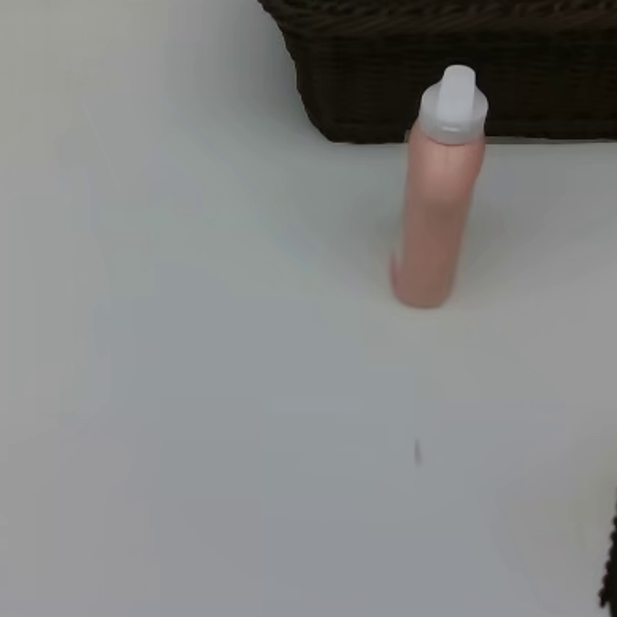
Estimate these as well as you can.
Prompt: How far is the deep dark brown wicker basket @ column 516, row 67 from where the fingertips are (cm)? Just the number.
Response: 40.9

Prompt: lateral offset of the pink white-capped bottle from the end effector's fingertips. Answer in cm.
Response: 7.0 right

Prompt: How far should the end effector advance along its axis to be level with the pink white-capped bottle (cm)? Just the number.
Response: 28.6

